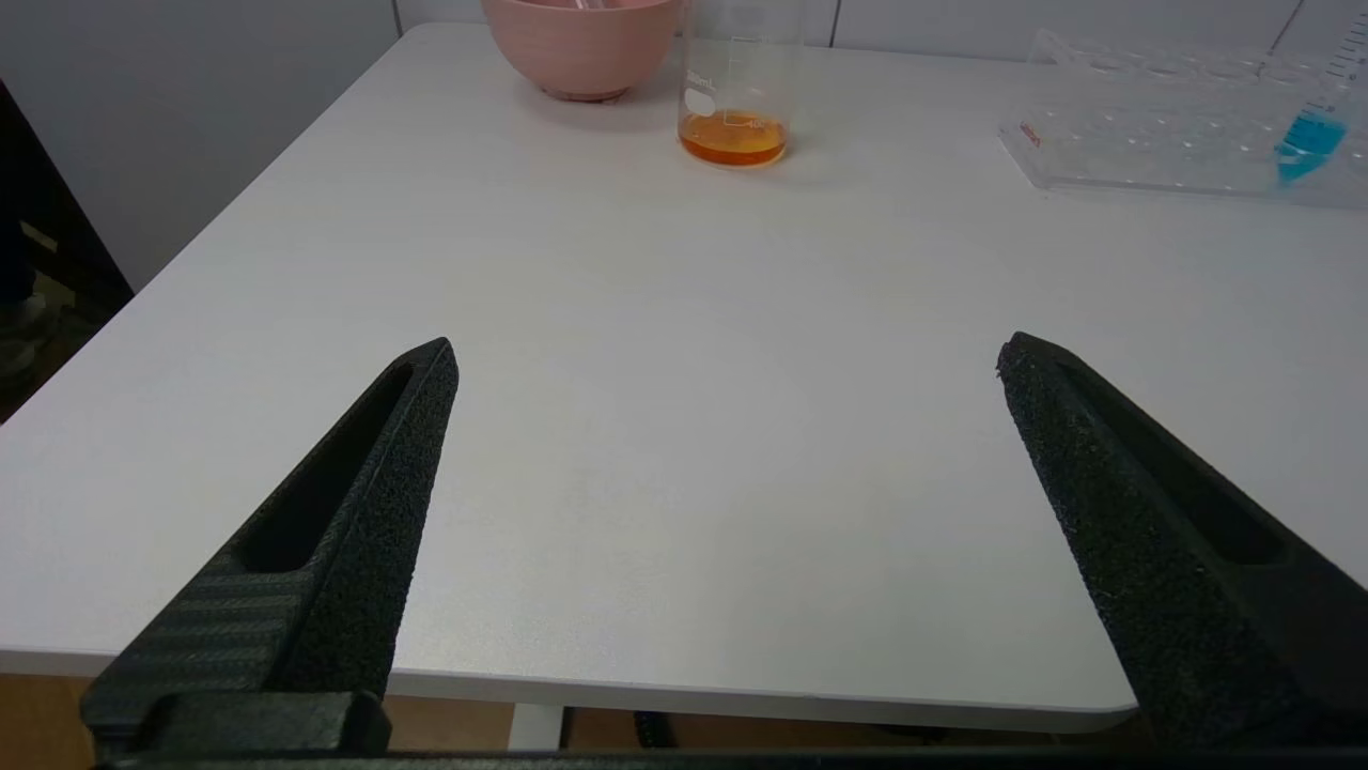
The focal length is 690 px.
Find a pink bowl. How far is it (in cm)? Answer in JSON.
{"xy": [586, 51], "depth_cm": 46.5}
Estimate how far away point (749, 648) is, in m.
0.219
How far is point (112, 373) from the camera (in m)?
0.294
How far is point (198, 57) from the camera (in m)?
0.671
